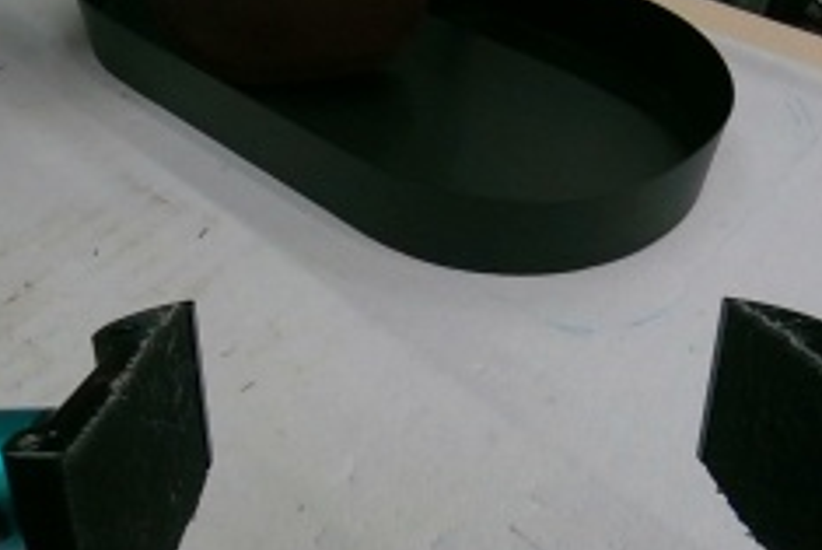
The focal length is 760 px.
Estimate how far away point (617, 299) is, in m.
0.238
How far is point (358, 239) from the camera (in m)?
0.255
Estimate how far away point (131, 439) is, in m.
0.086
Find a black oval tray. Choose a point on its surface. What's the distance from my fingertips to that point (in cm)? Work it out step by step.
Where the fingertips would meet: pixel (454, 436), depth: about 11.2 cm
Black oval tray: pixel (512, 155), depth: about 28.5 cm
Forward = object depth - fingertip depth = 28.5 - 11.2 = 17.3 cm
Right of the fingertips: about 3.5 cm
Down from the fingertips: about -9.5 cm
Total distance = sqrt(forward^2 + right^2 + down^2) = sqrt(17.3^2 + 3.5^2 + (-9.5)^2) = 20.0 cm
